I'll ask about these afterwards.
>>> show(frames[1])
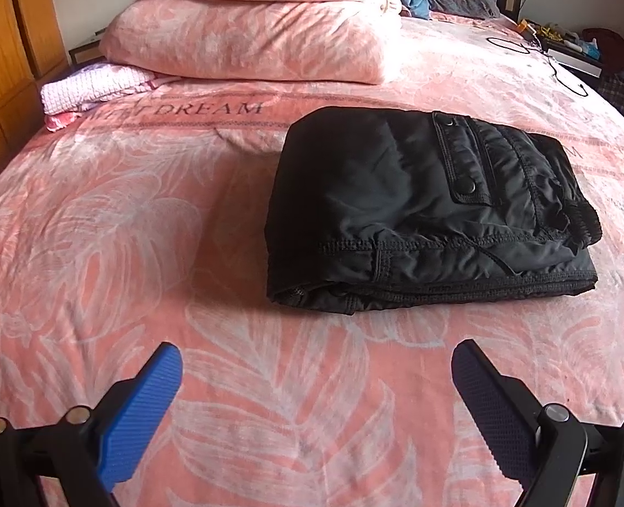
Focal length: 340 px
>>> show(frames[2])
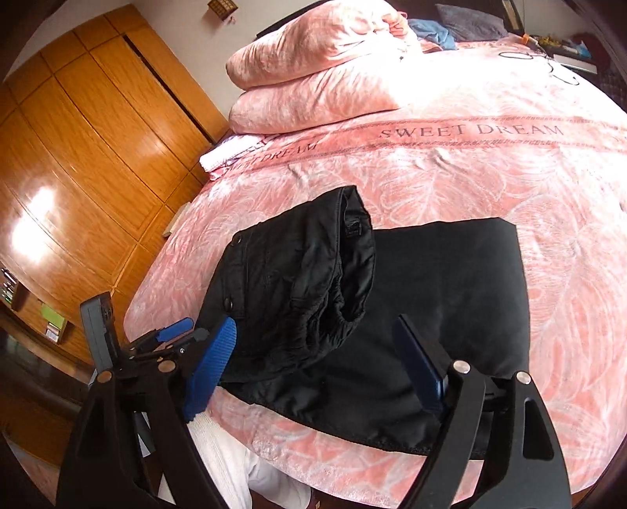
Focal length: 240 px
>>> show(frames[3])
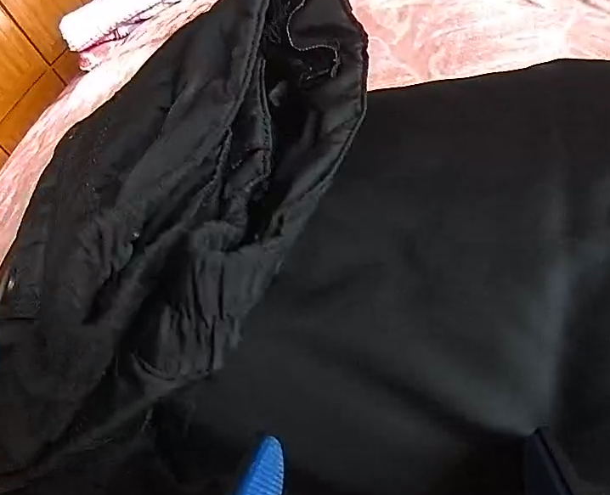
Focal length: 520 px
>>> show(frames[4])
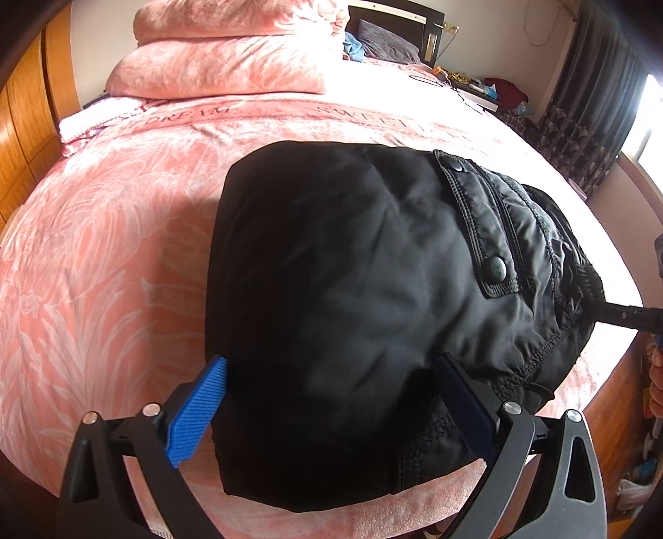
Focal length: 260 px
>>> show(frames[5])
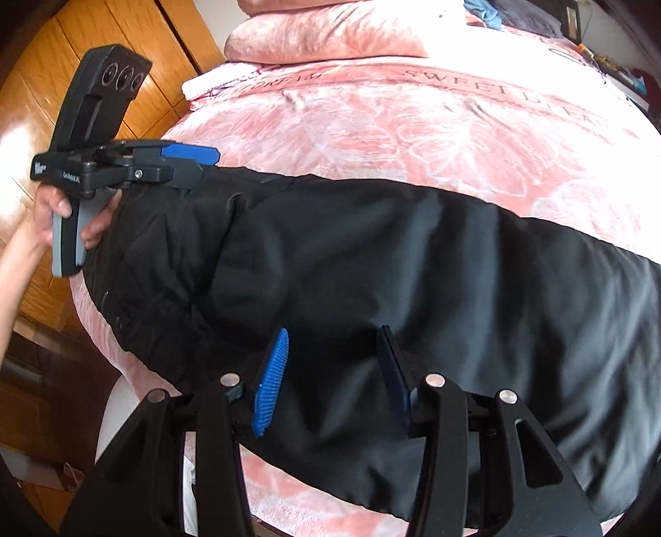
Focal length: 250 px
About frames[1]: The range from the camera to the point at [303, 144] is 28.0 cm.
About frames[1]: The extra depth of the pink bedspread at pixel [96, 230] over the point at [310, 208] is 8.1 cm.
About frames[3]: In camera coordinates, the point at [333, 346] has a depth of 13.7 cm.
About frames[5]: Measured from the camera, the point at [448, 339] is 11.7 cm away.
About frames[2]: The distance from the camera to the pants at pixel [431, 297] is 18.0 cm.
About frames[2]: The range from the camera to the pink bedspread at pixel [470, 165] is 30.1 cm.
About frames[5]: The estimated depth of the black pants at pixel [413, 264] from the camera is 13.8 cm.
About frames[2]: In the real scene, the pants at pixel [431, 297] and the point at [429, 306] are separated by 0.8 cm, point to point.
